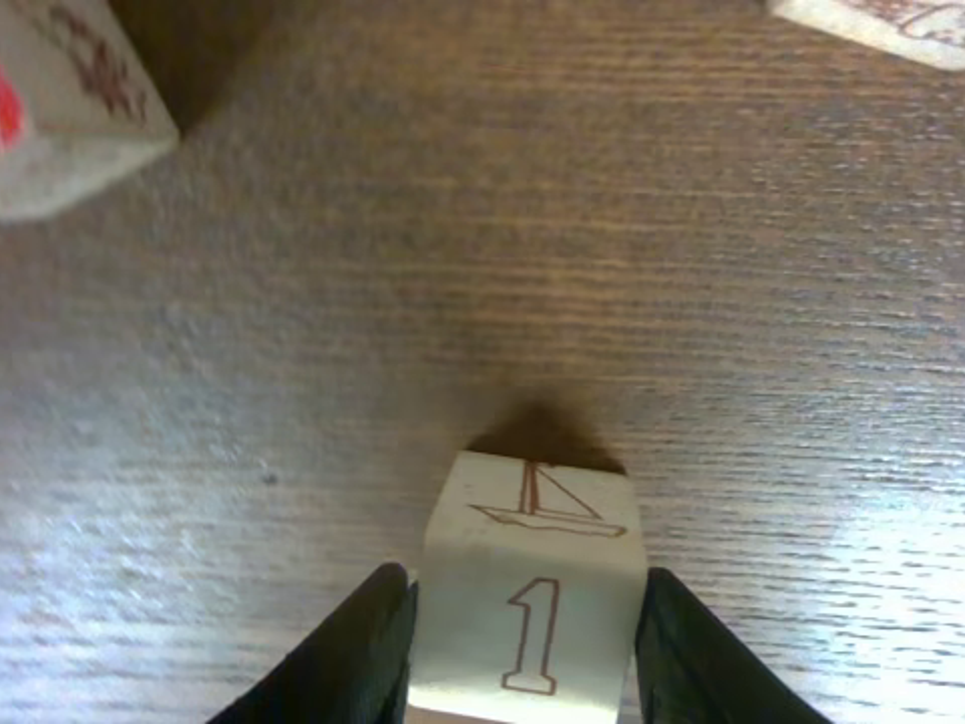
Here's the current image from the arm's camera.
[INFO] end effector approach offset of the bone-marked block at 25,111: 0.9cm
[INFO] side offset from the jaws to the bone-marked block at 25,111: Left 5.8cm
[INFO] gripper line to the bone-marked block at 25,111, vertical (wrist cam): Up 6.6cm
